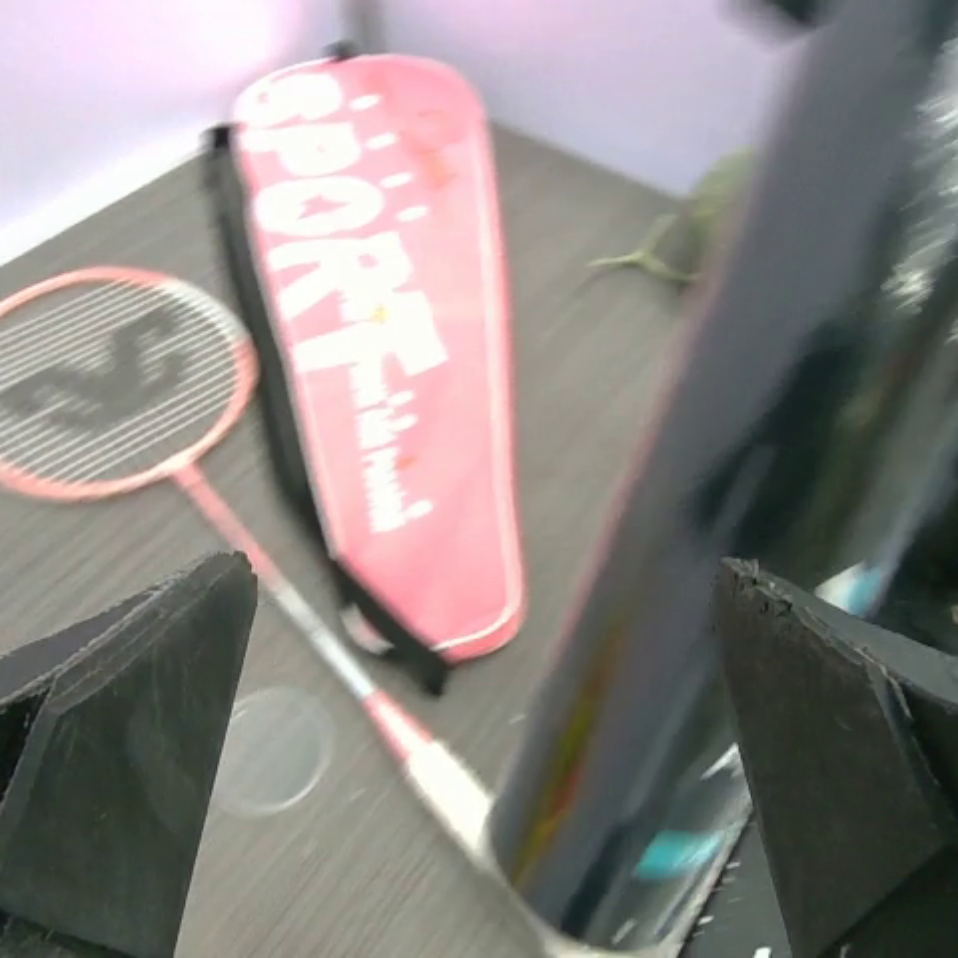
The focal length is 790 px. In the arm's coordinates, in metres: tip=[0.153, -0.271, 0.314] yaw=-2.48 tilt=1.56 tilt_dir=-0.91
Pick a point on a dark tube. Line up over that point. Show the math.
Dark tube: pixel (933, 154)
Where the gripper would land: (470, 903)
Error right in the picture ≈ 0.076 m
Error up in the picture ≈ 0.046 m
Picture right, in the arm's axes = (cos(yaw), sin(yaw)) = (cos(-2.48), sin(-2.48)) = (-0.789, -0.614)
Picture up, in the arm's axes = (-sin(yaw), cos(yaw)) = (0.614, -0.789)
Move = error right * picture right + error up * picture up = 0.076 * (-0.789, -0.614) + 0.046 * (0.614, -0.789) = (-0.032, -0.083) m
Goal = tip + move = (0.153, -0.271) + (-0.032, -0.083) = (0.121, -0.354) m
Length of the move = sqrt((-0.032)^2 + (-0.083)^2) = 0.089 m
Lined up to begin with (within 0.02 m)? 0.089 >= 0.02, so no
